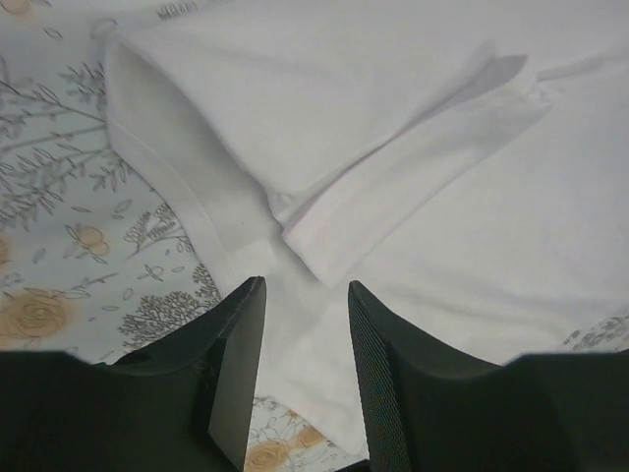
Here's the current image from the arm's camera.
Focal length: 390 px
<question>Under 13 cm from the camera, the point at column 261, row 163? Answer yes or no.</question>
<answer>no</answer>
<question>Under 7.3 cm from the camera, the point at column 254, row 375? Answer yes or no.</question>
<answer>no</answer>
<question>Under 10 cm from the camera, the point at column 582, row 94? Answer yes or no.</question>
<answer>no</answer>
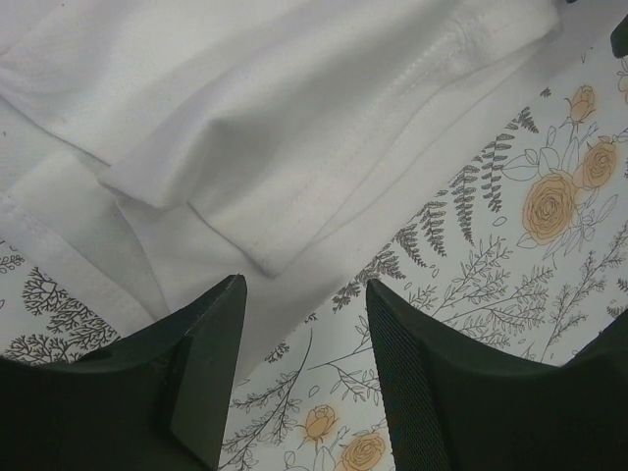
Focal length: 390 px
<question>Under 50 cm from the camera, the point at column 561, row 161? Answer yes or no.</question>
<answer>yes</answer>
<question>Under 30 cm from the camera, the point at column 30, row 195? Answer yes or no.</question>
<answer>yes</answer>
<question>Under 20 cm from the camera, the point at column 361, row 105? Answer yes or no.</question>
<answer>yes</answer>
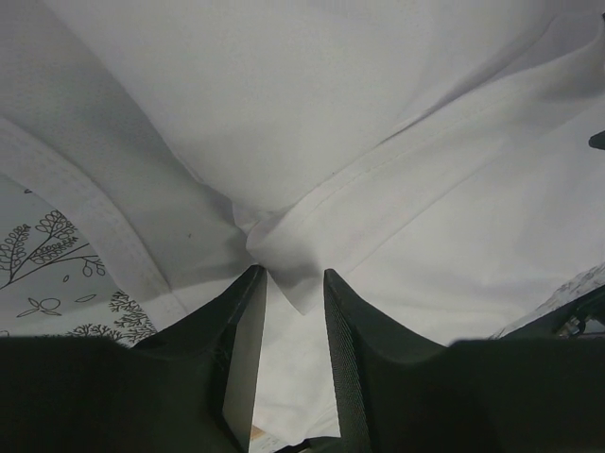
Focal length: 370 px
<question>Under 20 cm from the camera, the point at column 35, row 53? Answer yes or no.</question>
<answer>yes</answer>
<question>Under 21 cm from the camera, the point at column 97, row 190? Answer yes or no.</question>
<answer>yes</answer>
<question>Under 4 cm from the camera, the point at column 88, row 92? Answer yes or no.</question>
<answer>no</answer>
